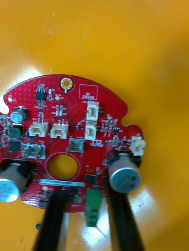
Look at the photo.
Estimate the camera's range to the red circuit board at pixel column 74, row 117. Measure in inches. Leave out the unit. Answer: 3.3
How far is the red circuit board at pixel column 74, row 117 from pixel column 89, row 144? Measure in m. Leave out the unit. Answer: 0.018
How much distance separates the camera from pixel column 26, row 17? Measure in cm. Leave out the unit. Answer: 8.7
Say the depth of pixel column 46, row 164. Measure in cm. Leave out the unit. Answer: 9.3
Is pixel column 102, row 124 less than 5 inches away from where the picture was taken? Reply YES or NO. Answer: YES
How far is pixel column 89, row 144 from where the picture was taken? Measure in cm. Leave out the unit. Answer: 8.8
